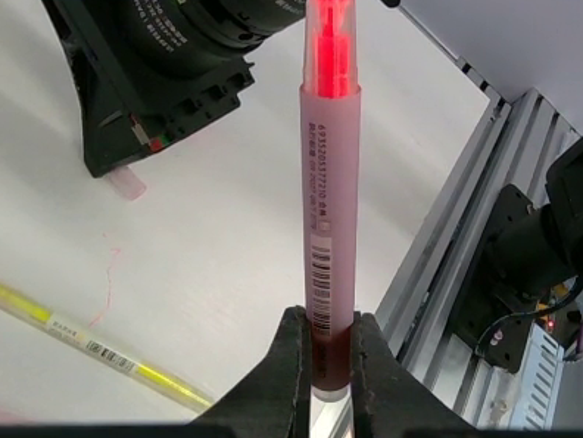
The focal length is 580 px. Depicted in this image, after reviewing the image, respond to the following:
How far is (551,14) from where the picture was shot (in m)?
0.648

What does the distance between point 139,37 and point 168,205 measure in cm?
12.7

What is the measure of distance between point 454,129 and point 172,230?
0.331 m

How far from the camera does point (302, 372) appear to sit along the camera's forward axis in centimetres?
10.3

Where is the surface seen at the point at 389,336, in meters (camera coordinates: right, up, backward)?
(0.070, -0.084, -0.400)

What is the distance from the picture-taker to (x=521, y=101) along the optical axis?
0.708 metres

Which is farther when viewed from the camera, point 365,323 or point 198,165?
point 198,165

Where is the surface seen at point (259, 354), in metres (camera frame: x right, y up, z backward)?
(-0.018, -0.081, -0.340)

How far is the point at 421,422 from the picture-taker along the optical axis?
77mm

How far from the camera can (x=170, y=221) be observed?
35.7 cm

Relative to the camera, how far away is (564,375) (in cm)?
46.5

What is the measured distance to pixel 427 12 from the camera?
0.715 meters

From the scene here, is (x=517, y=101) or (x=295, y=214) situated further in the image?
(x=517, y=101)

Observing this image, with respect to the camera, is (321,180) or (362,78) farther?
(362,78)

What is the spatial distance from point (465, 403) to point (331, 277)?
324 millimetres

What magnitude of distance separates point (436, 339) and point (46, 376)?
26.1 cm

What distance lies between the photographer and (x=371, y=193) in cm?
45.9
